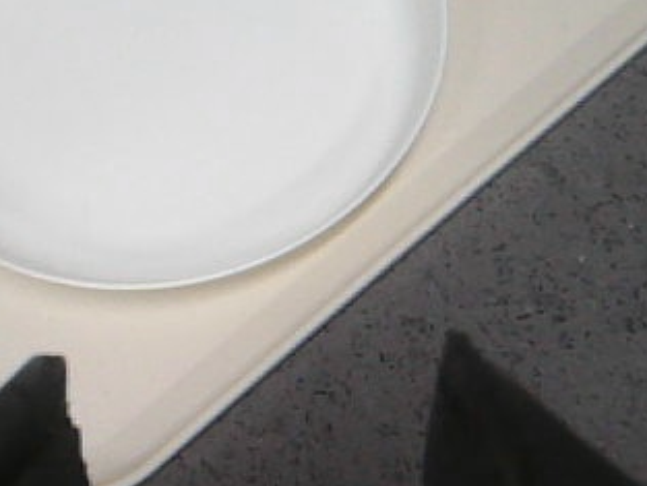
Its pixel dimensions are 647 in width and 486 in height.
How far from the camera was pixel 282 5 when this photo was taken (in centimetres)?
33.8

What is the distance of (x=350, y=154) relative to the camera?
312 mm

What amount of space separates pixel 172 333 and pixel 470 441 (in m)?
0.20

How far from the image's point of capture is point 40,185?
313 mm

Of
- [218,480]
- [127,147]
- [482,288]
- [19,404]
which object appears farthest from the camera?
[127,147]

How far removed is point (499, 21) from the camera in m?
0.34

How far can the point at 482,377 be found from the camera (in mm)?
110

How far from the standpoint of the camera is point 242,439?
0.28 metres

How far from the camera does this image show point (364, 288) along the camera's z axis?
296 mm

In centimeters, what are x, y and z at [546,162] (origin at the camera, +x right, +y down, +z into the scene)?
(6.8, -2.5, 31.3)

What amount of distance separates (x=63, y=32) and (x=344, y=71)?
0.319ft

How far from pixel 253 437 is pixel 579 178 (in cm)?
12.5

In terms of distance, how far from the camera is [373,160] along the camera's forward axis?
308 mm

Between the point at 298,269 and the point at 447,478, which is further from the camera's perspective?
the point at 298,269

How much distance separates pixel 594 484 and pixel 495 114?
241 mm

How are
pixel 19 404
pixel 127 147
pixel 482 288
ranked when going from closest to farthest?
pixel 19 404
pixel 482 288
pixel 127 147

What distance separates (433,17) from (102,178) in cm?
11.6

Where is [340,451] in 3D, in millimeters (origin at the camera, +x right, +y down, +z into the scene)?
(4, 56, 278)

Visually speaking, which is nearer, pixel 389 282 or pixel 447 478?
pixel 447 478

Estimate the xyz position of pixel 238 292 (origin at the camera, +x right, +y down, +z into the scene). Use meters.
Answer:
(-0.025, 0.015, 0.298)

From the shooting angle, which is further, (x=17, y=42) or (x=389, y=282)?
(x=17, y=42)

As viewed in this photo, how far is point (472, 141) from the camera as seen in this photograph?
317mm

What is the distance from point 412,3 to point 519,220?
8.0 centimetres
